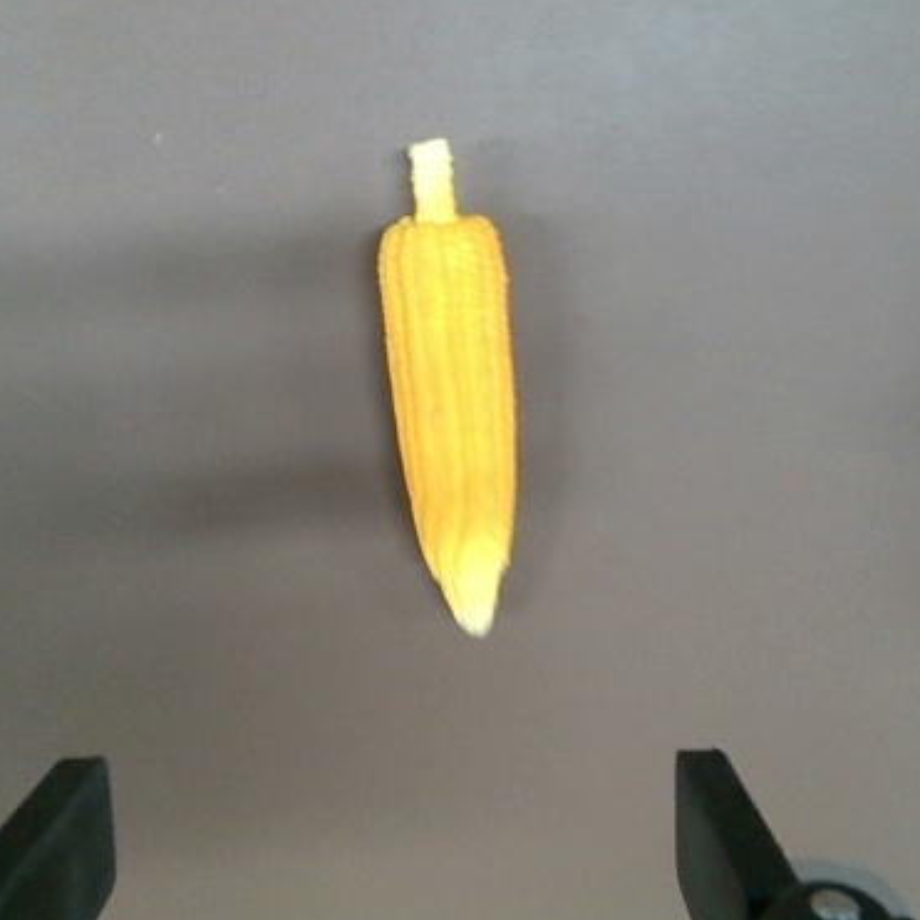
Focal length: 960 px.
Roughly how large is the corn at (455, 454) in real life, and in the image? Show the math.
Physical span ≈ 20.4 cm
Endpoints: (434, 142), (467, 630)
Span in pixels = √((467 − 434)² + (630 − 142)²) = 489 px
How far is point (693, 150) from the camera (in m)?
0.387
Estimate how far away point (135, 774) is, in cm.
47.4
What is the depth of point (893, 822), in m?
0.478
